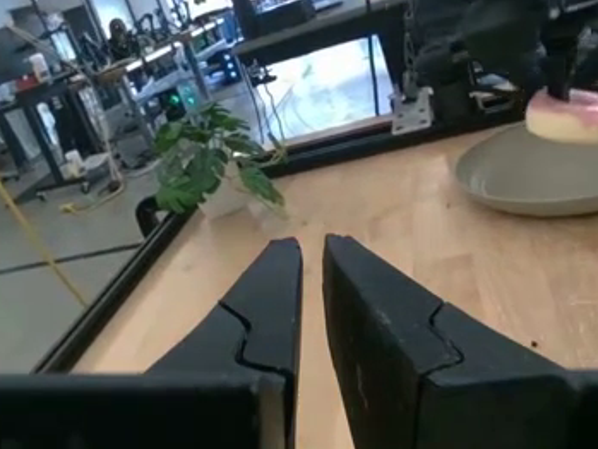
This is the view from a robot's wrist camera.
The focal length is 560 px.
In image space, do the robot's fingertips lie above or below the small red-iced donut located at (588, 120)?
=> below
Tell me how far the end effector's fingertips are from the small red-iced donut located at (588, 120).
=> 40.4 cm
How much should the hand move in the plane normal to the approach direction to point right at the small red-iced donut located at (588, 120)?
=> right 24.8 cm; down 6.6 cm
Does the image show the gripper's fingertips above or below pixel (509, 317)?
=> above
